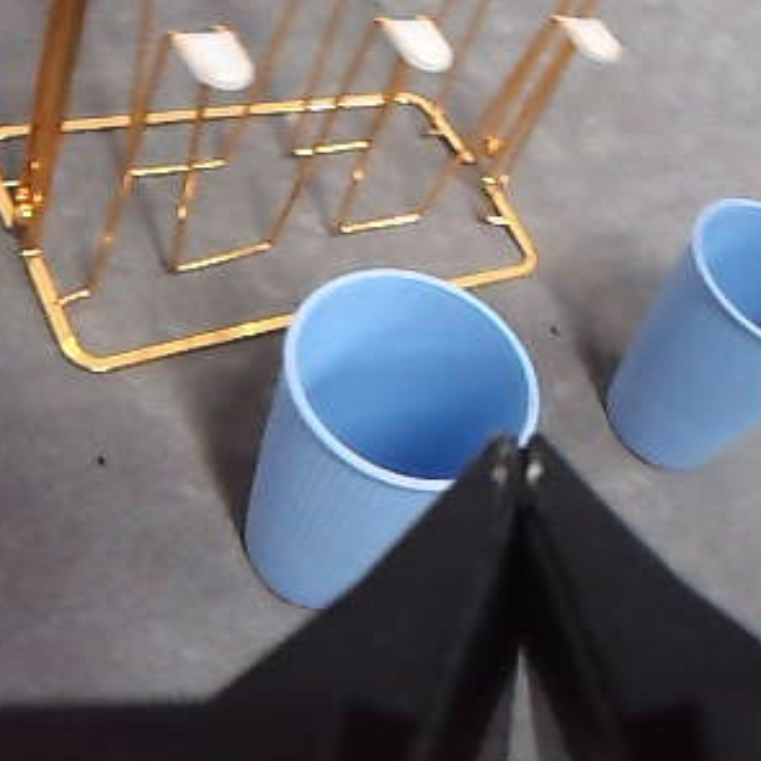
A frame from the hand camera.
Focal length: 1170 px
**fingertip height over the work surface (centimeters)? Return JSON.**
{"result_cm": 28.2}

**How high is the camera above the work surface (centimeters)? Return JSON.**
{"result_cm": 38.7}

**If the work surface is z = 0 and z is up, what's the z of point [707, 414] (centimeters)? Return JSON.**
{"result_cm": 4.8}

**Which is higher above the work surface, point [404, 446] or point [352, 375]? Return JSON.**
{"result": "point [352, 375]"}

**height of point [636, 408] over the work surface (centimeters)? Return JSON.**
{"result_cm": 2.3}

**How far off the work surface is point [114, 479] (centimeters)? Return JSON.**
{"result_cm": 0.0}

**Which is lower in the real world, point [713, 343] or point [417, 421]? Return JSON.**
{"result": "point [417, 421]"}

